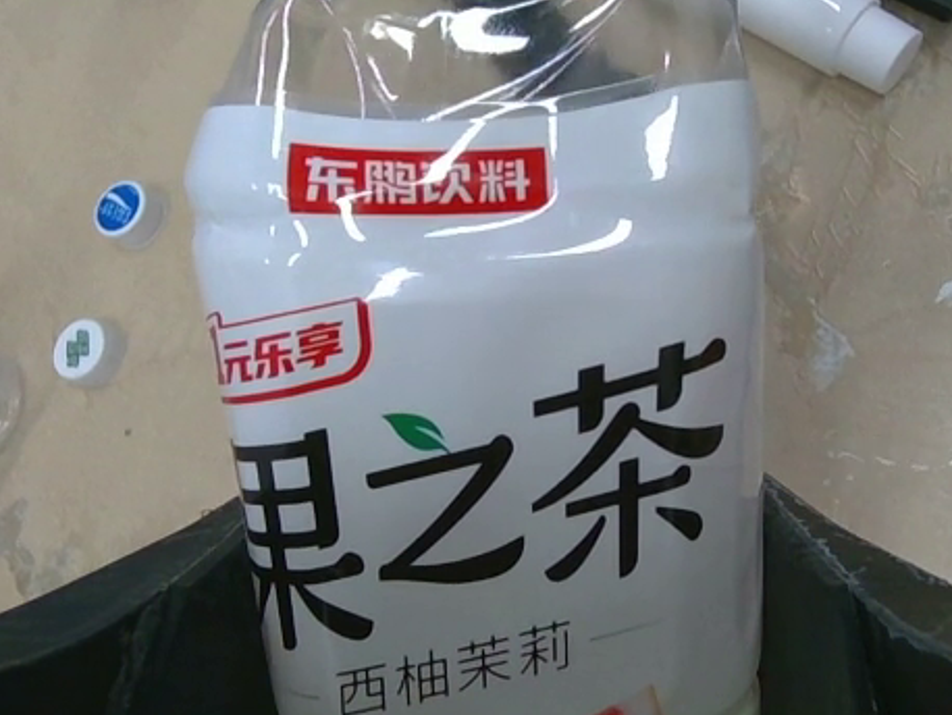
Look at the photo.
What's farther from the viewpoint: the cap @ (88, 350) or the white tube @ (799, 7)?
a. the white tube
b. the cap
b.
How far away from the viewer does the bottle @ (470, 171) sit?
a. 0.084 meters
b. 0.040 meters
a.
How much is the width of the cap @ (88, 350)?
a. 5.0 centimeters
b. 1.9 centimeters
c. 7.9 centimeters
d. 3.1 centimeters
d.
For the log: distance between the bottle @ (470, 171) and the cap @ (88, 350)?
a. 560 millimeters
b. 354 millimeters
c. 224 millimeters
b.
